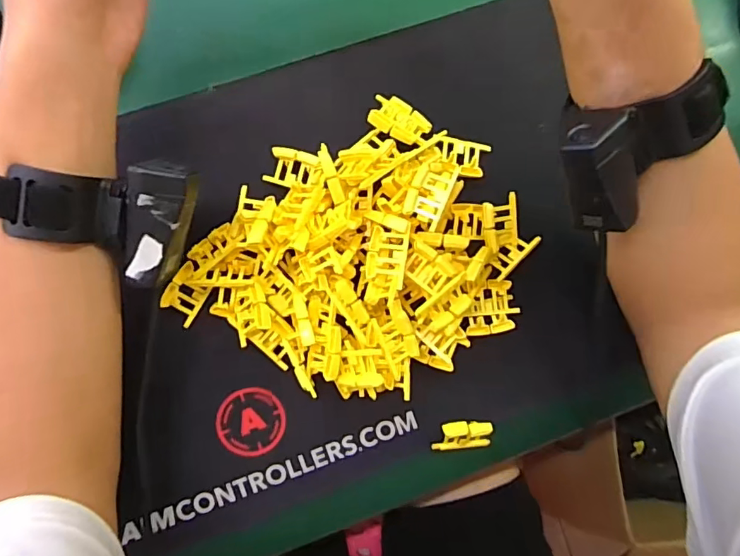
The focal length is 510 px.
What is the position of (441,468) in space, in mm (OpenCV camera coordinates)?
(52, 140, 371)

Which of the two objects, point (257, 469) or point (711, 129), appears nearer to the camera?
point (711, 129)

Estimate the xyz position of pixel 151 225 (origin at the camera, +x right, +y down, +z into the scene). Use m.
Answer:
(-0.119, -0.029, 0.276)

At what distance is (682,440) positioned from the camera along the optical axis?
279mm

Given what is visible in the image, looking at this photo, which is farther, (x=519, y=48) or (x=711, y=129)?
(x=519, y=48)

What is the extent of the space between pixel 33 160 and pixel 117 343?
11.3 centimetres

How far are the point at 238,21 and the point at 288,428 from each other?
0.312m

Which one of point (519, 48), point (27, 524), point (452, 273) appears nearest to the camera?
point (27, 524)

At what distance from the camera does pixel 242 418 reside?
357mm

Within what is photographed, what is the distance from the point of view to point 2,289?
25.4 centimetres

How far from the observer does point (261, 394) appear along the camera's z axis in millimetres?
360

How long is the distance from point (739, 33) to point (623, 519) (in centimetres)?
63.0

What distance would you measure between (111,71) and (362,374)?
231 millimetres

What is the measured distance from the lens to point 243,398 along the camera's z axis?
358 millimetres

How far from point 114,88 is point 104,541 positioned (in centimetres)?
23.8

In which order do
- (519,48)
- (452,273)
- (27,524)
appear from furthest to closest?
1. (519,48)
2. (452,273)
3. (27,524)

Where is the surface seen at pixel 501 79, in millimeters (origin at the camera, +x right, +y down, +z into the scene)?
(104, -156, 398)

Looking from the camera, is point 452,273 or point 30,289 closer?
point 30,289

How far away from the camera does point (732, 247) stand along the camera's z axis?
0.288 meters

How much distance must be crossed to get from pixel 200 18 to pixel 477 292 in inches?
11.51

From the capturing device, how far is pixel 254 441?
1.174 ft

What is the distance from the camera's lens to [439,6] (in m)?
0.401

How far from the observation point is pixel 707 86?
24.0 cm
